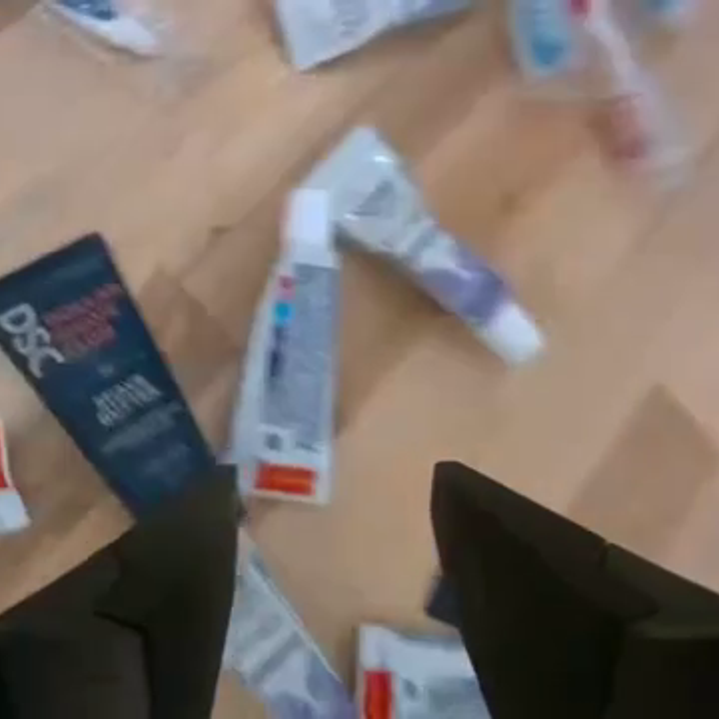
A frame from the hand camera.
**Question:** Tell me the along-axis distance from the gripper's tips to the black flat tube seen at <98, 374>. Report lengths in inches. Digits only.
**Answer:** 3.4

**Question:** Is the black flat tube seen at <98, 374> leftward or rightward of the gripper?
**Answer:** left

